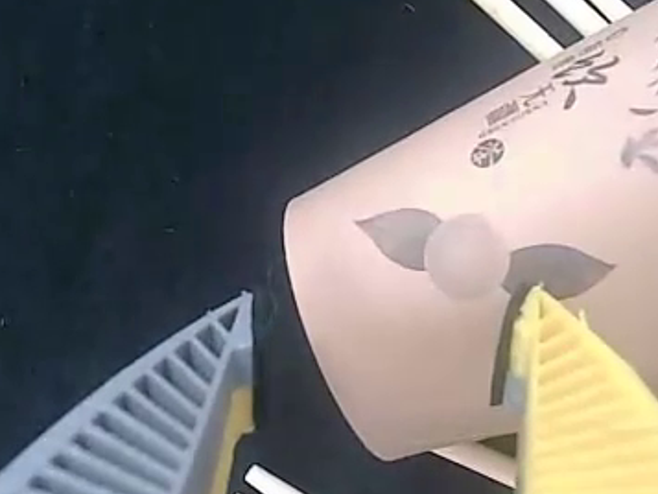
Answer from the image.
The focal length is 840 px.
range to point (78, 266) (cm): 18.6
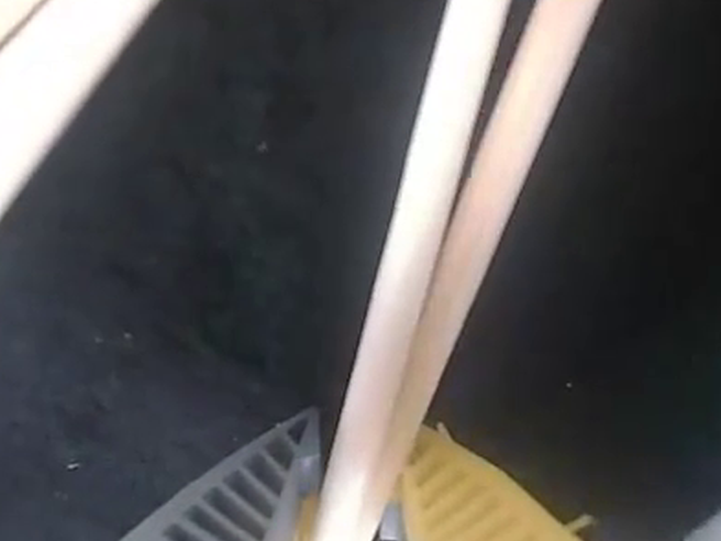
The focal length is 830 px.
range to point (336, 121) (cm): 12.9
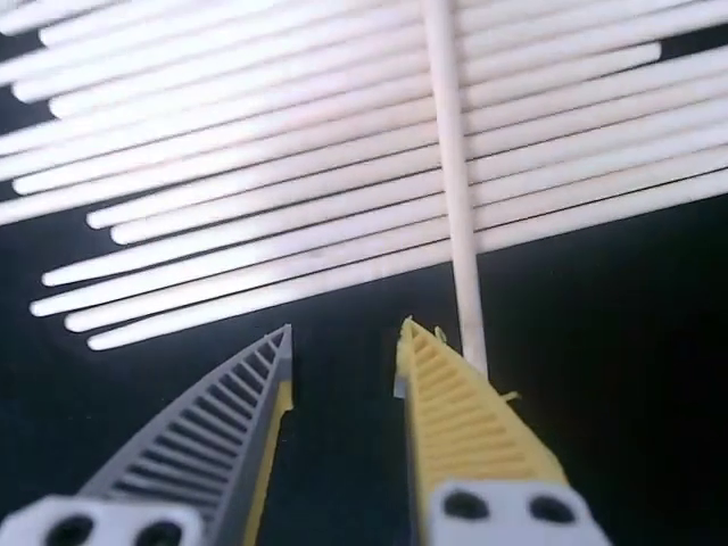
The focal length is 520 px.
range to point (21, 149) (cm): 15.5
